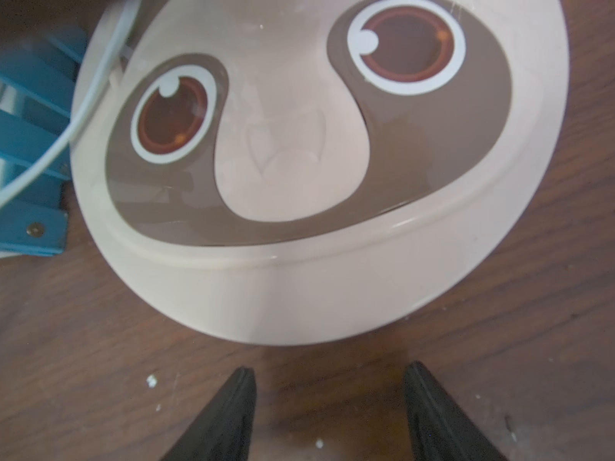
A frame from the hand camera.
- How far does point (102, 357) sit from point (156, 232)? Give it in meters. Tell me briefly.
- About 0.069 m.
- What's the camera's distance to point (311, 140)? Give it in meters. Tell me briefly.
- Approximately 0.116 m.
- I need to know which is nearer the camera, point (443, 354) or point (102, 357). Tell me briefly.
- Point (443, 354) is in front.
- Can you tell me whether point (40, 179) or point (464, 325) is closer to the camera? Tell me briefly.
- Going with point (464, 325).
